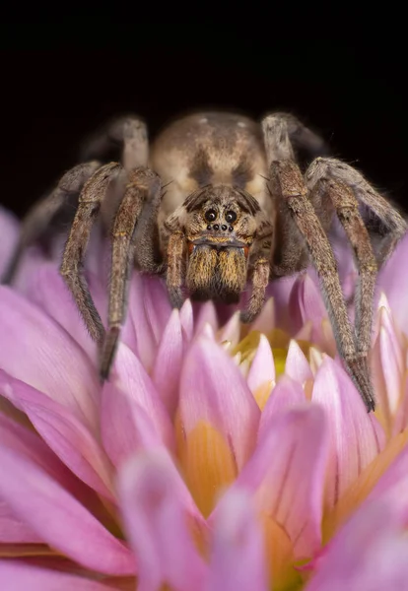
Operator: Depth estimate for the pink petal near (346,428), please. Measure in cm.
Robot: Looks like 7.5 cm.
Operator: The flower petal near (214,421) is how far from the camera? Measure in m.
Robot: It's 0.075 m away.
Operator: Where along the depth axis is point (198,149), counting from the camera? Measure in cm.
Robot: That's 10.3 cm.
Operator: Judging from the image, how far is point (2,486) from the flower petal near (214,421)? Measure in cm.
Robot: The distance is about 1.5 cm.
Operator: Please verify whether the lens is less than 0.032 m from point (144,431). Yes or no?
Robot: No
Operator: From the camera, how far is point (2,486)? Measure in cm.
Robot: About 6.6 cm from the camera.
